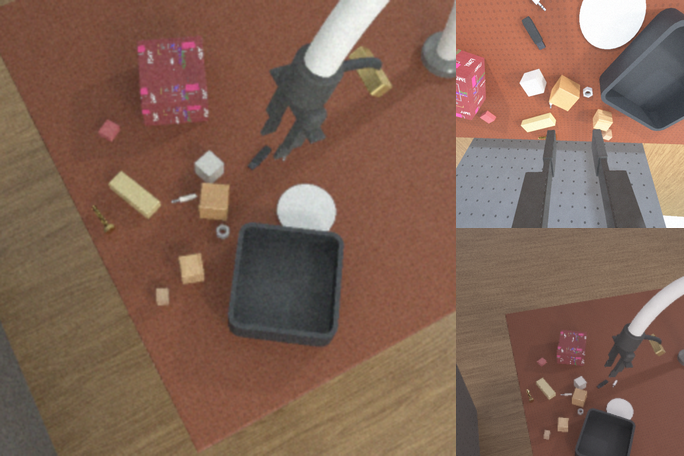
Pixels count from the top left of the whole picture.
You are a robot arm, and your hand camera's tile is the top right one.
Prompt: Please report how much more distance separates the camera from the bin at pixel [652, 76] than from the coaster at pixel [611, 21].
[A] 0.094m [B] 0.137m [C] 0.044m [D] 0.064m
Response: D

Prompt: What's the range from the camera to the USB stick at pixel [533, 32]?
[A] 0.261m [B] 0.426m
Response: A

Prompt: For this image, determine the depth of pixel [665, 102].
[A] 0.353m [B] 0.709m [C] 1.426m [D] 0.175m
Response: A

